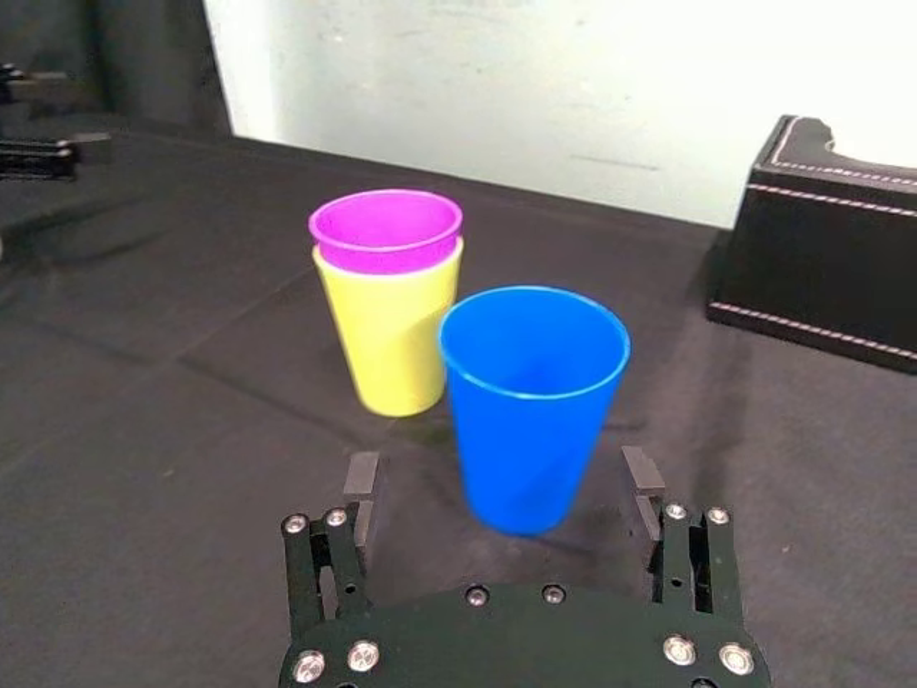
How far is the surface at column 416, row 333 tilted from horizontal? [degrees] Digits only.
82
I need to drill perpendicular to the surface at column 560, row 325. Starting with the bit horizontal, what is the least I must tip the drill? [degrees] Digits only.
7
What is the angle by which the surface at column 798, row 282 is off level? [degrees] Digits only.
89
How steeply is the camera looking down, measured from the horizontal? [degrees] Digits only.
36
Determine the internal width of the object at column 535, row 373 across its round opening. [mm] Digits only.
60
